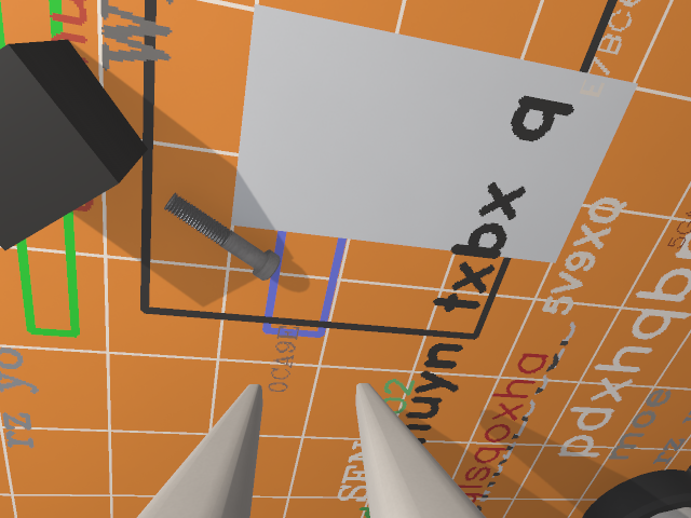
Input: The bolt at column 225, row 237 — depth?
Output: Looks like 0.174 m.
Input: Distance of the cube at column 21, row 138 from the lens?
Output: The depth is 0.116 m.
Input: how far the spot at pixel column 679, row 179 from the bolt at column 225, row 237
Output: ~0.198 m
